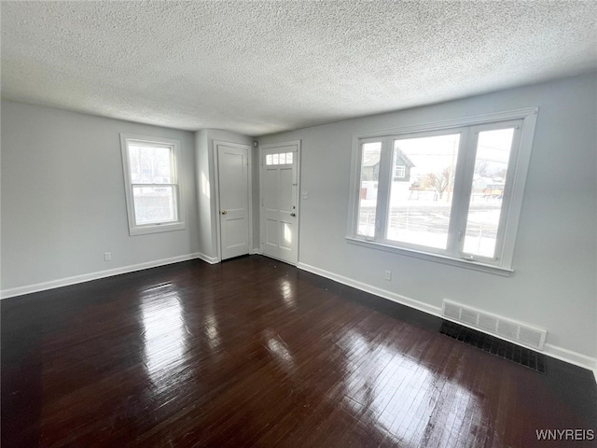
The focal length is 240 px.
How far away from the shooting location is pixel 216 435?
1443 mm

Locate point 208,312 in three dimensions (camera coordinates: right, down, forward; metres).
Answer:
(-1.06, 1.03, 2.81)

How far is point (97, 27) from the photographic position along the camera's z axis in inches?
56.3

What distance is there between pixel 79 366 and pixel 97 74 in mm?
2438

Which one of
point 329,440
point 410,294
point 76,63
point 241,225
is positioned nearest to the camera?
point 329,440

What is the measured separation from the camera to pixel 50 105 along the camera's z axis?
2.93 meters

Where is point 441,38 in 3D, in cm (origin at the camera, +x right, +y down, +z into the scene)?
(89, -115, 149)

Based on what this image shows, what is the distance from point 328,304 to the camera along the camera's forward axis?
304 cm

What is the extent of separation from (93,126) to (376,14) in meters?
3.95

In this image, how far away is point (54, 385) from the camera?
1.76 metres

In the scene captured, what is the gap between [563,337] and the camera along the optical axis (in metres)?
2.12

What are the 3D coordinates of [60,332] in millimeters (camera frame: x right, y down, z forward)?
(-2346, 1070, 2359)

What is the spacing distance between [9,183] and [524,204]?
5.62 m

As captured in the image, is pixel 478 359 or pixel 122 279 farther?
pixel 122 279

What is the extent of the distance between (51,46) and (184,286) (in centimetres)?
281

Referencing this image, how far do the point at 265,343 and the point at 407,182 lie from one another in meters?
2.44

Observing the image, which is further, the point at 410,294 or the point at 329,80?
the point at 410,294

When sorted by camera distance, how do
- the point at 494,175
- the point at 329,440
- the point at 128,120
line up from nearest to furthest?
the point at 329,440 → the point at 494,175 → the point at 128,120

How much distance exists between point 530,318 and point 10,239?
5834 mm

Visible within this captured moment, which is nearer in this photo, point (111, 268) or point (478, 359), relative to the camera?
point (478, 359)

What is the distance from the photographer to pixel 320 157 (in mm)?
3781

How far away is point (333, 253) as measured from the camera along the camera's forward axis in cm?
380

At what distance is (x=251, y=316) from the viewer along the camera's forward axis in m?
2.74
